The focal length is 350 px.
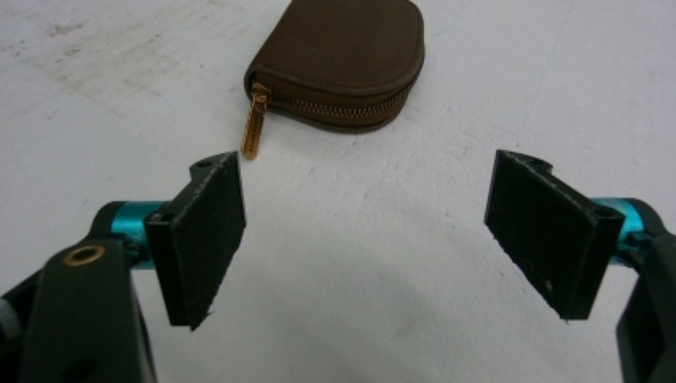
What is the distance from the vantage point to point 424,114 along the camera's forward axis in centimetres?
19.4

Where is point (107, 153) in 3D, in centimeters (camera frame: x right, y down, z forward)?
(-11.2, -1.8, 16.7)

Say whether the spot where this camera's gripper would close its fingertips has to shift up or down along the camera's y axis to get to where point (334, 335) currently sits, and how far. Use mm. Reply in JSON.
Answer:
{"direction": "down", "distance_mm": 45}

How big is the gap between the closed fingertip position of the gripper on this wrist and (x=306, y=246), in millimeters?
41

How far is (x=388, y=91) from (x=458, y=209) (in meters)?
0.07

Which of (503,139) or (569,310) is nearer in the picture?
(569,310)

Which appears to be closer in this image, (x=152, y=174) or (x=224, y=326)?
(x=224, y=326)

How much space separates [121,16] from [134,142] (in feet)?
0.43

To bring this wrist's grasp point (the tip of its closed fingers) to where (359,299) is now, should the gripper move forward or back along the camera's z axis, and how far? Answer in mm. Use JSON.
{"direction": "forward", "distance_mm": 18}

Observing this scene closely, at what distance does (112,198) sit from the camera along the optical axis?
152 mm

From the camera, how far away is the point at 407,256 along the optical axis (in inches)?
5.60

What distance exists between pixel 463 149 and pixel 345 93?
6.8 cm

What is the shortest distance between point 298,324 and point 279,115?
11.0cm

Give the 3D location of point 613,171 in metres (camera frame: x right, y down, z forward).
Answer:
(0.140, -0.010, 0.174)

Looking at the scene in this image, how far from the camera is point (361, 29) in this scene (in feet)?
0.62

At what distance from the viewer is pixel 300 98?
171 mm

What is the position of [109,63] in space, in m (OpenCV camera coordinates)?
(-0.139, -0.078, 0.210)

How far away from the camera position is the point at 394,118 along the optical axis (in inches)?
7.42

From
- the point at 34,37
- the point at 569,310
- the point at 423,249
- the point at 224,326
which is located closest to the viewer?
the point at 569,310

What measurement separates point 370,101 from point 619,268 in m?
0.13

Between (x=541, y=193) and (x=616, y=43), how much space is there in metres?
0.25

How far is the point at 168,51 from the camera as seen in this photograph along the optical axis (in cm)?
21.9

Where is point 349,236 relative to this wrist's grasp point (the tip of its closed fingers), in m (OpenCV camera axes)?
(-0.004, 0.013, 0.034)

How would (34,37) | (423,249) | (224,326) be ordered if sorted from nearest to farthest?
(224,326)
(423,249)
(34,37)

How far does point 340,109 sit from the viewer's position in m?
0.17

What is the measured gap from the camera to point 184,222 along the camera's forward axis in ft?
0.23
